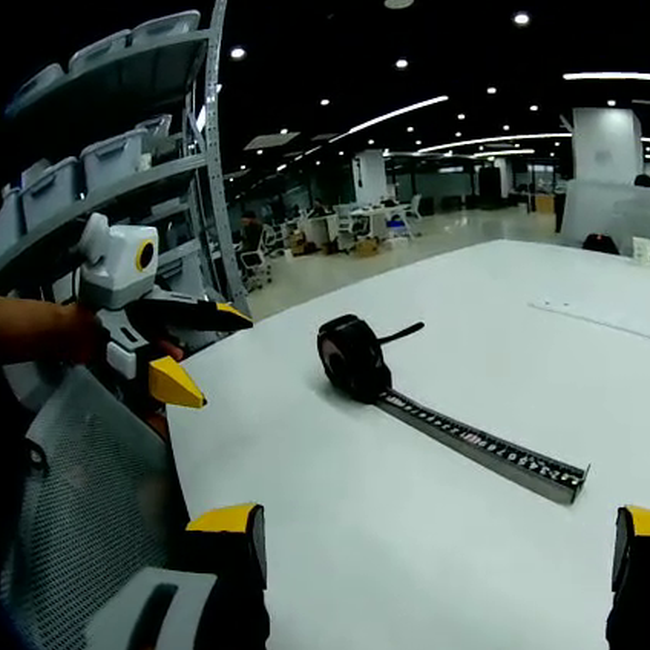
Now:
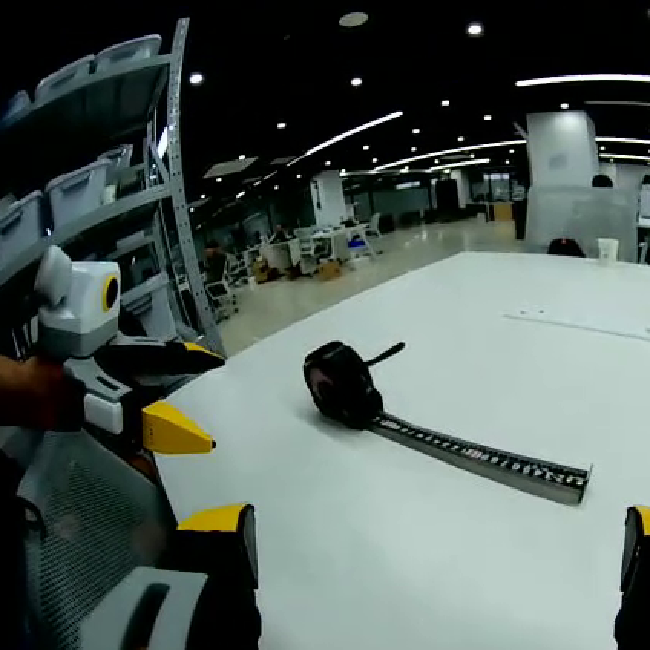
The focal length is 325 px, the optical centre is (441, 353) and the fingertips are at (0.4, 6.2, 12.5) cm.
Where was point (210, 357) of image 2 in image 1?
[240, 319]
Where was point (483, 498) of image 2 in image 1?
[479, 486]
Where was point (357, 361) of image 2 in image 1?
[370, 335]
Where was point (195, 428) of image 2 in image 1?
[191, 386]
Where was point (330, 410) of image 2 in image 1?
[339, 381]
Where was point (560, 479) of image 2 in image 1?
[555, 475]
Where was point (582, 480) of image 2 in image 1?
[577, 479]
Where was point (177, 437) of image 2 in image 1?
[175, 390]
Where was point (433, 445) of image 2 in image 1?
[434, 426]
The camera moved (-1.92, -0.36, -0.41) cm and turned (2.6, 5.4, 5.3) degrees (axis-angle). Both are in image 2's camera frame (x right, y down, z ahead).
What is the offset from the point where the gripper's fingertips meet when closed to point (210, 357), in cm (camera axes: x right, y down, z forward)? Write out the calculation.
Match in image 1: (240, 319)
Lens distortion: too large to triangulate
Depth ≈ 25.6 cm
Right of the camera ≈ -22.3 cm
Down from the camera ≈ 0.4 cm
Offset = (right, down, depth) − fingertips = (-22.3, 0.4, 25.6) − (0.4, 6.2, 12.5) = (-22.7, -5.8, 13.1) cm
Is that point where the fingertips would close? no
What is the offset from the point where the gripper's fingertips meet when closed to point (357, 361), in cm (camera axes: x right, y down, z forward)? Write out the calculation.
Match in image 1: (370, 335)
Lens distortion: small
Corrected for the turn = (370, 335) rotated by (-2.6, -5.4, -5.3) degrees = (337, 358)
Parallax in x = 337 − 357 = -20 px
Pixels from centre = 337 − 441 = -104 px
Depth = (focal length × move right − pixels from centre × move ahead) ÷ parallax = (325 × (-1.92) − (-104) × (-0.41)) ÷ (-20) = (-624 − 42.64) ÷ (-20) = -666.64 ÷ (-20) = 33.3 cm
Right of the camera ≈ -8.8 cm
Down from the camera ≈ 0.8 cm
Offset = (right, down, depth) − fingertips = (-8.8, 0.8, 33.3) − (0.4, 6.2, 12.5) = (-9.2, -5.4, 20.8) cm
Is that point where the fingertips would close? no
